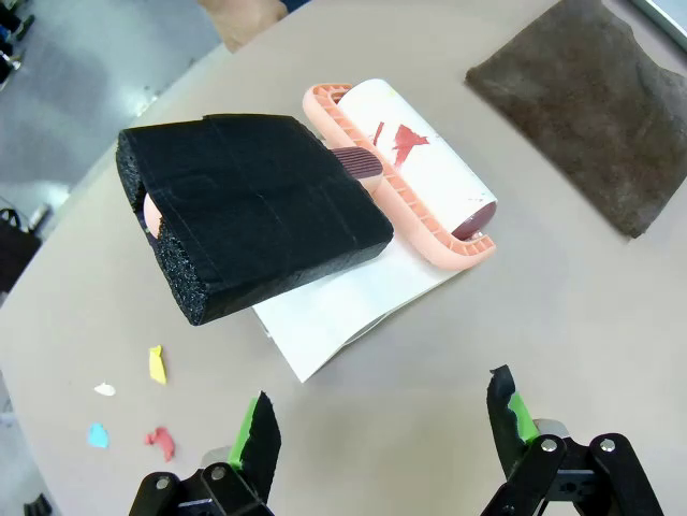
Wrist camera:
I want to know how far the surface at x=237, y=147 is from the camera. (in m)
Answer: 0.141 m.
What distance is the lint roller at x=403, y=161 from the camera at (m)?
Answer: 0.198 m.
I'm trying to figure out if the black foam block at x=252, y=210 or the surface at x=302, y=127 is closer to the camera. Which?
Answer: The black foam block at x=252, y=210.
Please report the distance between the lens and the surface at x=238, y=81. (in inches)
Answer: 11.7 in.
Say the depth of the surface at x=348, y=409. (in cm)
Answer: 23.5 cm.
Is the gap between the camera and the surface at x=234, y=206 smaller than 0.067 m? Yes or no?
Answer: No.
